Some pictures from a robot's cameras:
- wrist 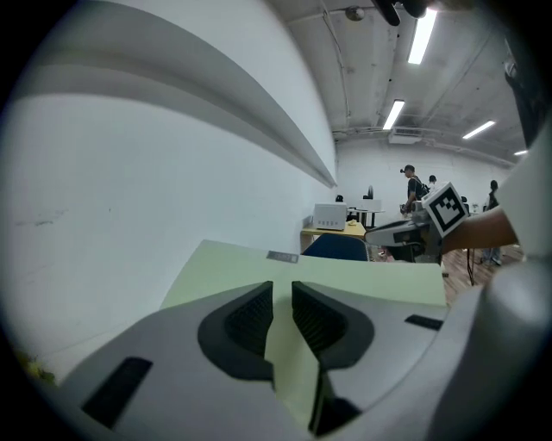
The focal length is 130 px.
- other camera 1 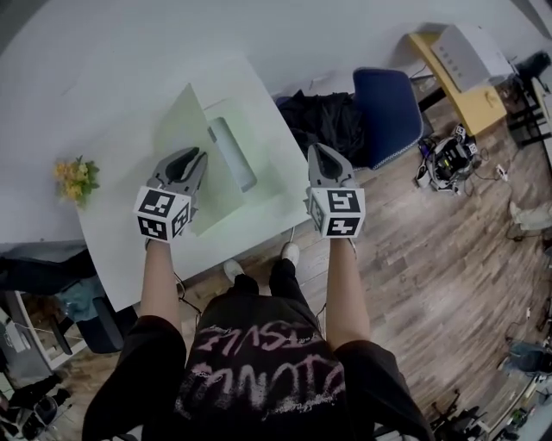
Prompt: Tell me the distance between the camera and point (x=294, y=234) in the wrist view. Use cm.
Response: From where the picture was taken, point (x=294, y=234) in the wrist view is about 111.4 centimetres away.

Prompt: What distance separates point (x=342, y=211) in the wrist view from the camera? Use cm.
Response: The camera's distance to point (x=342, y=211) in the wrist view comes out to 110.8 centimetres.

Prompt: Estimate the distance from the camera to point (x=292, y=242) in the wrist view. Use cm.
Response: The camera is separated from point (x=292, y=242) in the wrist view by 110.1 centimetres.

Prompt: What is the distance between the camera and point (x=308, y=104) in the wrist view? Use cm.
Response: The photo places point (x=308, y=104) in the wrist view at a depth of 89.2 centimetres.

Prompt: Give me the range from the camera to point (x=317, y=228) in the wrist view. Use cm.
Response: From the lens, point (x=317, y=228) in the wrist view is about 126.9 centimetres away.

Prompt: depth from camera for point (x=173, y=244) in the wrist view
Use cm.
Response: The photo places point (x=173, y=244) in the wrist view at a depth of 30.7 centimetres.

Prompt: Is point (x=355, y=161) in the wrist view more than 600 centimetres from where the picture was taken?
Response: no

